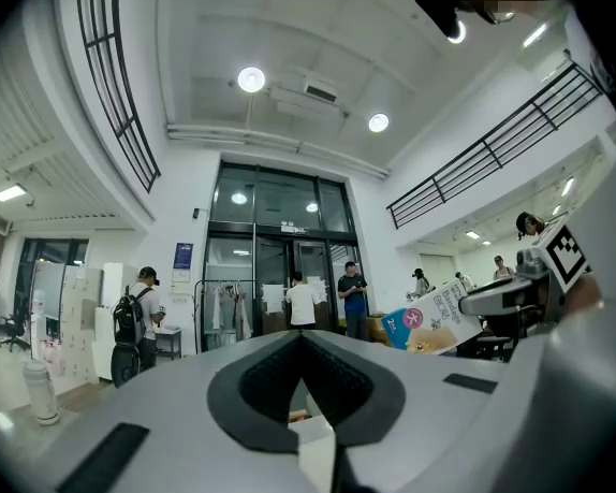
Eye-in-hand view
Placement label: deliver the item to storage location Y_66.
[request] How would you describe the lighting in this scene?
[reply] The interior is brightly lit by ceiling lights.
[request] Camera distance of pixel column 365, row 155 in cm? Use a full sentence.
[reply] Measured from the camera, pixel column 365, row 155 is 487cm away.
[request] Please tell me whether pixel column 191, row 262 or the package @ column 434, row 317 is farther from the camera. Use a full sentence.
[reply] Of pixel column 191, row 262 and the package @ column 434, row 317, the one farther from the camera is pixel column 191, row 262.
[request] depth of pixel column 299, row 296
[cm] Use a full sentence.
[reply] Relative to the camera, pixel column 299, row 296 sits at a depth of 269cm.
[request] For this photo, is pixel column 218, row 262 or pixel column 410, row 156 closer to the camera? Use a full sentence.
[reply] Weighing pixel column 218, row 262 against pixel column 410, row 156 for camera distance, the nearer is pixel column 218, row 262.
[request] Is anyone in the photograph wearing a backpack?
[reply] Yes, one person is.
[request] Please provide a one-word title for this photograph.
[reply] Indoors
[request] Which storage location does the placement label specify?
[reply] Location Y_66
